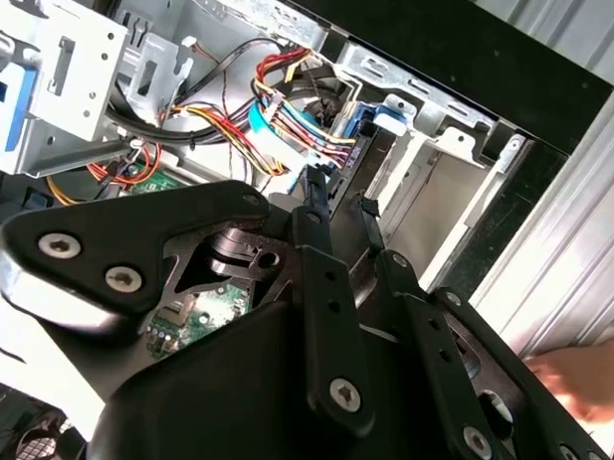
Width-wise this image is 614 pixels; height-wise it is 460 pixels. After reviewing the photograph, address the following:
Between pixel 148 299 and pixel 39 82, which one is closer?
pixel 148 299

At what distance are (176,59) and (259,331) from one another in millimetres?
270

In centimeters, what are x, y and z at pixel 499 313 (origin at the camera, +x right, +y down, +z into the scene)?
(20.2, 8.8, 41.1)

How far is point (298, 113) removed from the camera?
7.82 inches

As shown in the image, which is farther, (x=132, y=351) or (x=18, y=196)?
(x=18, y=196)

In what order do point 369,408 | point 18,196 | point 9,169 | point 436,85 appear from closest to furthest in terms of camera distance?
point 369,408 < point 436,85 < point 9,169 < point 18,196

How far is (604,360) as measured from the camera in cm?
40.6

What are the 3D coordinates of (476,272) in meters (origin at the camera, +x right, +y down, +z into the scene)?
(0.090, 0.023, 0.209)

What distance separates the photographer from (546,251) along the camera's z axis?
390mm

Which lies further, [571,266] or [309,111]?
[571,266]

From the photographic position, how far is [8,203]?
1.232 feet

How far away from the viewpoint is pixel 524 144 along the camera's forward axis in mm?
192

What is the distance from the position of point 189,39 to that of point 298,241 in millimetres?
289

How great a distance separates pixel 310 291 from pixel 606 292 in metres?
0.440

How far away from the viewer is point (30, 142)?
0.700 feet

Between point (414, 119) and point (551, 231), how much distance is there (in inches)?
10.33

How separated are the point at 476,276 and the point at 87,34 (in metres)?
0.232

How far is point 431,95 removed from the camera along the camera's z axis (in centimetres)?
18.8

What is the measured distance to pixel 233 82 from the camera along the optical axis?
1.120 ft

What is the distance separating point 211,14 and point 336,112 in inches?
5.26

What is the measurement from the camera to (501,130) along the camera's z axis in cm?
19.1

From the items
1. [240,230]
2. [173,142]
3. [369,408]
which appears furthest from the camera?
[173,142]

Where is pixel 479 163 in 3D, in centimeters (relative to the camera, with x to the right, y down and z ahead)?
(9.0, -3.5, 20.6)
